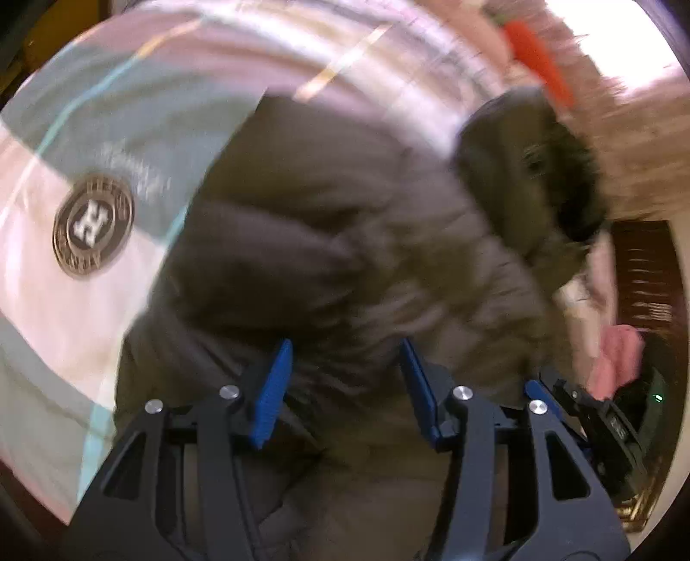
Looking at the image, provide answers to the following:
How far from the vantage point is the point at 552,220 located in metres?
0.219

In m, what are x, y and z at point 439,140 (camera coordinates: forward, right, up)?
(0.252, 0.104, 0.146)

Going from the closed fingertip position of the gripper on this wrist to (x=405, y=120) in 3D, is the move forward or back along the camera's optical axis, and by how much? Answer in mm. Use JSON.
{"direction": "forward", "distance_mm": 103}

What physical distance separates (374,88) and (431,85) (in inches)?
4.58

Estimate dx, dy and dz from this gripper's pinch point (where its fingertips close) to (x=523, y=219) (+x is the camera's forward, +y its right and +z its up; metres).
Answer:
(0.091, 0.183, 0.090)

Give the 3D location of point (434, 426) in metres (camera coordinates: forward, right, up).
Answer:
(0.066, 0.027, -0.045)

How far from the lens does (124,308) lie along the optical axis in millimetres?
129

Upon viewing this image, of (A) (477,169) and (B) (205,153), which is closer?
(B) (205,153)

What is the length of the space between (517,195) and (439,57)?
30.5 centimetres

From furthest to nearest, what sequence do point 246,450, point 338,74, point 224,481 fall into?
point 338,74
point 246,450
point 224,481

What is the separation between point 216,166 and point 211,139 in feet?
0.250

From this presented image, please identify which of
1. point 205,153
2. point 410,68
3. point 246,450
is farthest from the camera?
point 410,68

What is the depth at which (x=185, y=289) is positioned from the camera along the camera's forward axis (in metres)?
0.110

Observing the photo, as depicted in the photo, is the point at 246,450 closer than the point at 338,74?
Yes

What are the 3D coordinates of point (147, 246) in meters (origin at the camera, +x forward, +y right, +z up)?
(0.142, -0.133, 0.018)

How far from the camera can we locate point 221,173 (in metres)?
0.119

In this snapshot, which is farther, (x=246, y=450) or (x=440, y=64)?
(x=440, y=64)

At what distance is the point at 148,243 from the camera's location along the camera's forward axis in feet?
0.468

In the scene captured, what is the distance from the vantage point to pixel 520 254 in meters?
0.234

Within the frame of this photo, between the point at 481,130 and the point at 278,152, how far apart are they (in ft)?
0.796

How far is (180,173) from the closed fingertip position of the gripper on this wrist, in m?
0.163

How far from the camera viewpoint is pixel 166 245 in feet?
0.484

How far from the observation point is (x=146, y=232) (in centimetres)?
14.3

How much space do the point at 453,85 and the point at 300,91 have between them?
10.58 inches

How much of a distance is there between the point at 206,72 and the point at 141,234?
0.158 metres

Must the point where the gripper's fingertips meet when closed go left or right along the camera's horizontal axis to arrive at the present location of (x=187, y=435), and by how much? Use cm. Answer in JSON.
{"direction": "left", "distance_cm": 4.7}

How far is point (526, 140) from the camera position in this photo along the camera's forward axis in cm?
20.6
